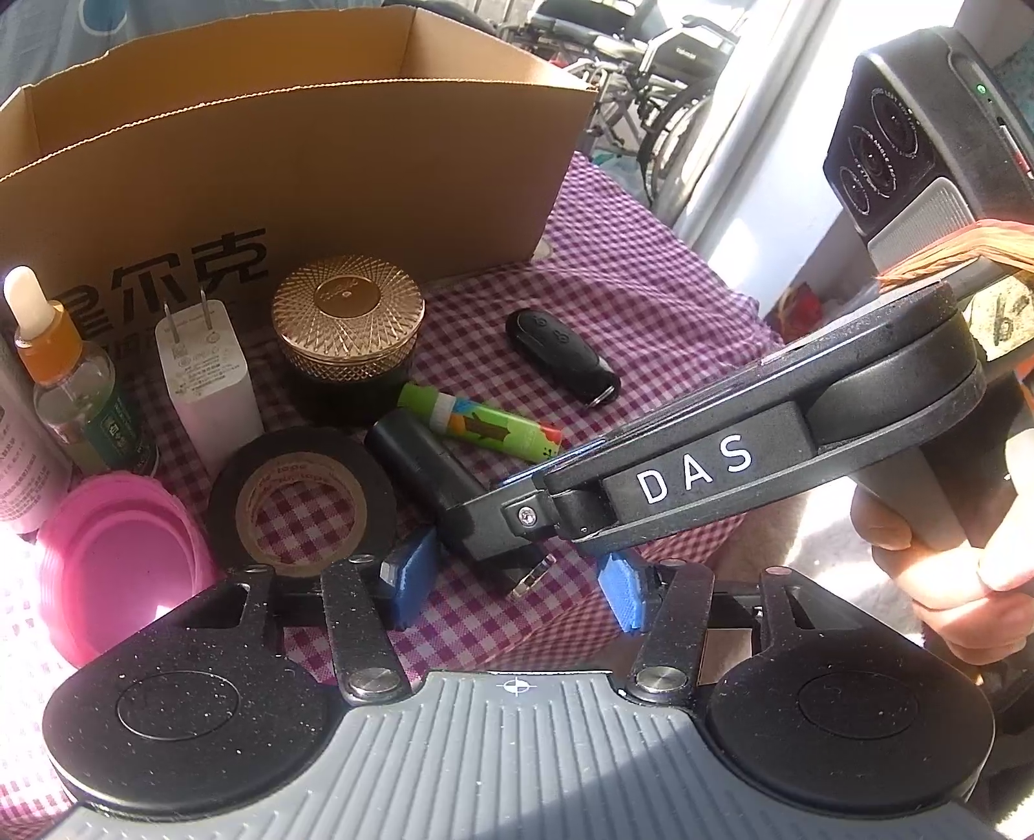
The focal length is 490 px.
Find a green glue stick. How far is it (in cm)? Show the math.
Location: (450, 415)
Opposite edges: (473, 443), (485, 405)
Span in pixels = √((485 − 473)² + (443 − 405)²) = 40 px
Physical span ≈ 1.5 cm
Distance from the camera = focal length × physical span / span in pixels = 490 × 1.5 / 40 = 18.4 cm
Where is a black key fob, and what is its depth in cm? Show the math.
Location: (543, 339)
Opposite edges: (513, 312), (611, 401)
Span in pixels = √((611 − 513)² + (401 − 312)²) = 132 px
Physical span ≈ 5.9 cm
Distance from the camera = focal length × physical span / span in pixels = 490 × 5.9 / 132 = 21.9 cm
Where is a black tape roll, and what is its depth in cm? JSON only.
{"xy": [321, 456], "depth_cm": 15.0}
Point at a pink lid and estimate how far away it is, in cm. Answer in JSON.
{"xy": [123, 549], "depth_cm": 11.7}
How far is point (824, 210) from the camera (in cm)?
79.2
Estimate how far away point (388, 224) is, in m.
0.181
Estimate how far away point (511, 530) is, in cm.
12.3
